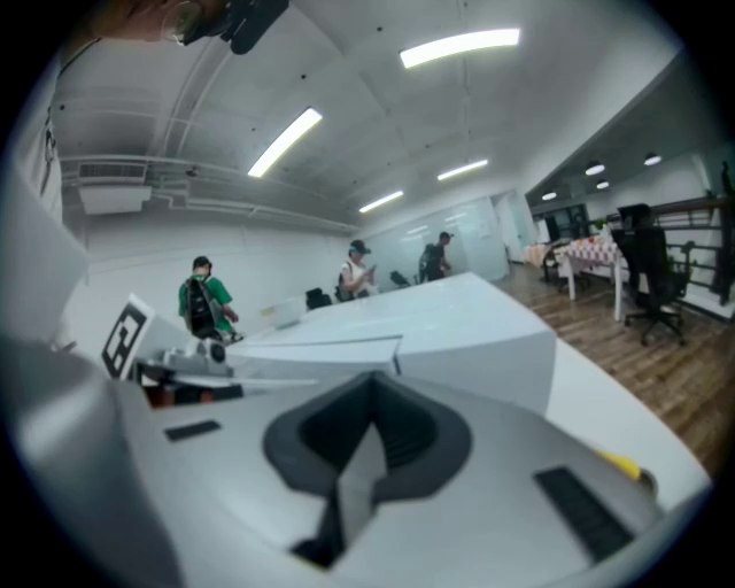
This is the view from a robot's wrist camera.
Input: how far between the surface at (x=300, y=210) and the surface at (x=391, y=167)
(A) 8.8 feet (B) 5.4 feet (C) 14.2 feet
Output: A
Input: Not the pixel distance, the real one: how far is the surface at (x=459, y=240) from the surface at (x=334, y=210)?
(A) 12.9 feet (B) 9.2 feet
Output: A
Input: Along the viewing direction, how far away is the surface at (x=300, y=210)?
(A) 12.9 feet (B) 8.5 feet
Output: A
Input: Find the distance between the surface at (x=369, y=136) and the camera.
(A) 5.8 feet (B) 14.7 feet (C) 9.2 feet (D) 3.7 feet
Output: C
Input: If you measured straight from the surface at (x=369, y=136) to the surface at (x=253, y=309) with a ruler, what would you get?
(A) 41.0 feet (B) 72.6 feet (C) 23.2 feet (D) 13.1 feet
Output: D
